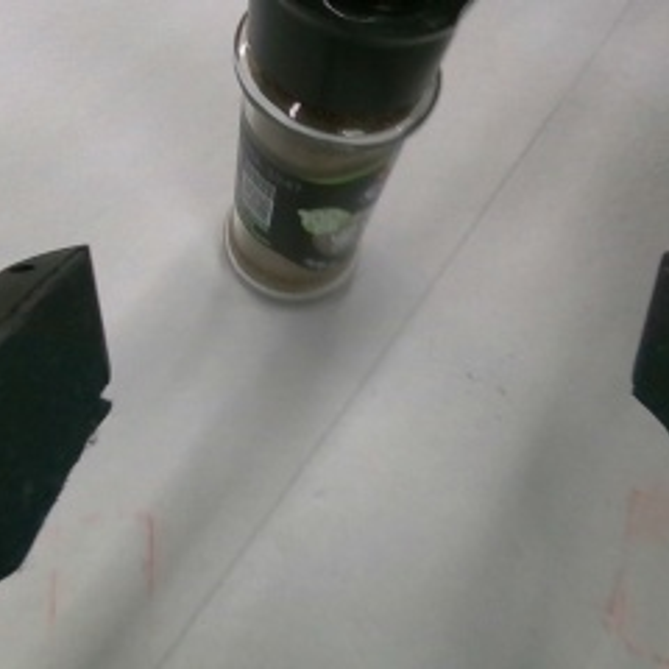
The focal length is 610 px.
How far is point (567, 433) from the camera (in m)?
0.185
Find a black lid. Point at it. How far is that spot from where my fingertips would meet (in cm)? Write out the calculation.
Where the fingertips would meet: pixel (361, 308), depth ≈ 10.8 cm
Black lid: pixel (349, 51), depth ≈ 9.8 cm
Ahead = object depth - fingertip depth = 9.8 - 10.8 = -1.0 cm
Right of the fingertips ≈ -0.2 cm
Down from the fingertips ≈ -4.2 cm
Total distance = sqrt(ahead^2 + right^2 + down^2) = sqrt((-1.0)^2 + (-0.2)^2 + (-4.2)^2) = 4.3 cm
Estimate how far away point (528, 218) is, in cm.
21.4
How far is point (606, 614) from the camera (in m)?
0.166
